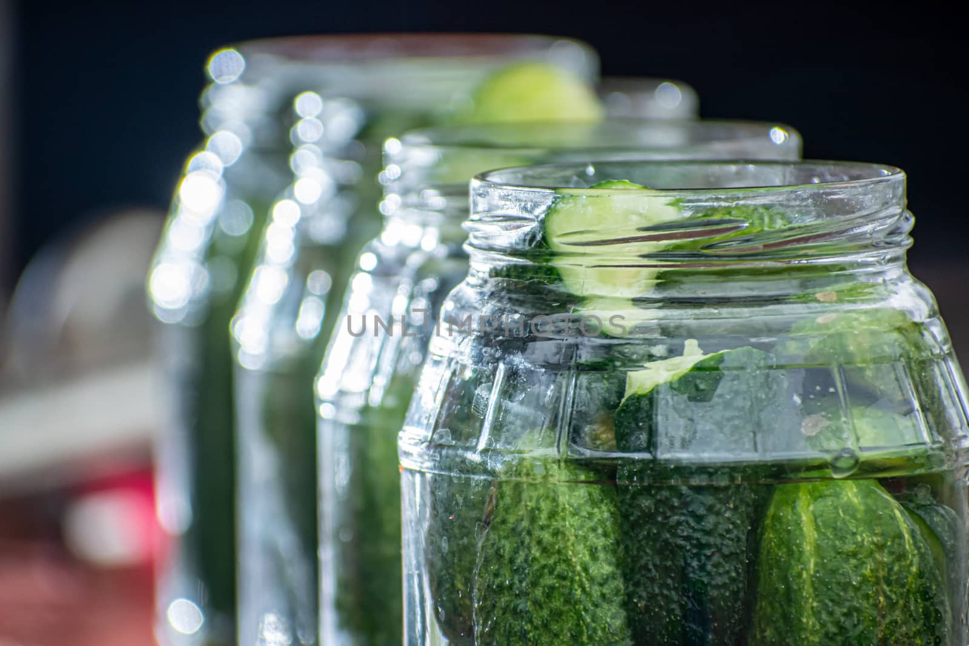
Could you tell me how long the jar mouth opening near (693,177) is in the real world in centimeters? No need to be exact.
8 cm
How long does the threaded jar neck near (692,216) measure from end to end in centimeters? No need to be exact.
7 cm
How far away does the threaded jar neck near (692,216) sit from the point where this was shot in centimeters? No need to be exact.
30 cm
